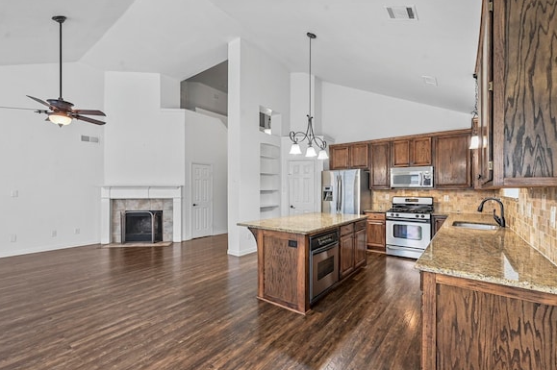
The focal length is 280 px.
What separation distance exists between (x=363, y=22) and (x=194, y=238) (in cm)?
607

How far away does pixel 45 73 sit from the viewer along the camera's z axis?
223 inches

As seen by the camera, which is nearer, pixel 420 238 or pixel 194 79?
pixel 420 238

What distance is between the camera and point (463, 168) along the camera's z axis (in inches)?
203

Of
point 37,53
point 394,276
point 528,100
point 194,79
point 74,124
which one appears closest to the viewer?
point 528,100

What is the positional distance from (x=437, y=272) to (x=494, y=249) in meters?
0.86

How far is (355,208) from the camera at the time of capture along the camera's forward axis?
5827mm

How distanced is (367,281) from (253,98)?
4.08m

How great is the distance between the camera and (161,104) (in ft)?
22.9

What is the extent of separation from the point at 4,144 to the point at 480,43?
7306 millimetres

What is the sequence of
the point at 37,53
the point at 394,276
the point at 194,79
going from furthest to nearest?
the point at 194,79 → the point at 37,53 → the point at 394,276

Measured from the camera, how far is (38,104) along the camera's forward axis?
5.64 meters

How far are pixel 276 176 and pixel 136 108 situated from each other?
12.4ft

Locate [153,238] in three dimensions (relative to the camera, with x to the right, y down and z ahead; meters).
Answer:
(-3.00, 1.29, 6.70)

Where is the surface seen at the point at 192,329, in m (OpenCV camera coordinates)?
(-0.81, 1.36, 2.62)

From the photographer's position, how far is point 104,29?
5.04 m

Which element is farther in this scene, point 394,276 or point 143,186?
point 143,186

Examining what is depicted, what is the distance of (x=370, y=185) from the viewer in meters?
6.13

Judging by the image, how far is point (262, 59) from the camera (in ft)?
20.2

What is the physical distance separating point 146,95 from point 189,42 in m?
1.97

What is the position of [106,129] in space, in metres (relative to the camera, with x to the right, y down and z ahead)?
(-4.09, -1.32, 6.69)

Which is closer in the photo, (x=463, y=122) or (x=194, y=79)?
(x=463, y=122)

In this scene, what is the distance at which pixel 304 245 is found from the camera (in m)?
3.00
